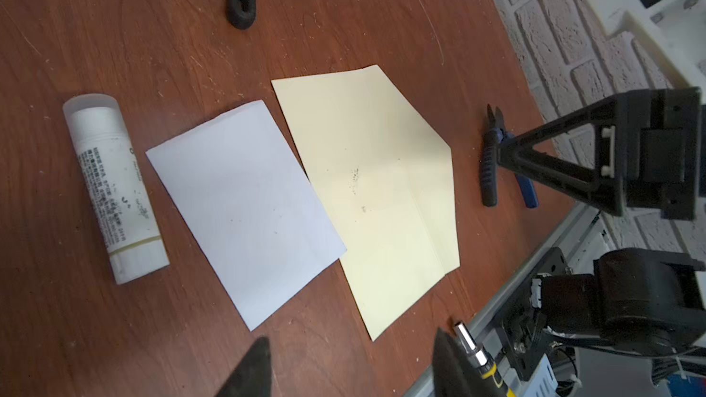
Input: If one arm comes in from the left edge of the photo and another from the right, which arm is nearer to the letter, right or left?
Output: left
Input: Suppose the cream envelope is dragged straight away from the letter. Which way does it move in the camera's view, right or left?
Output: right
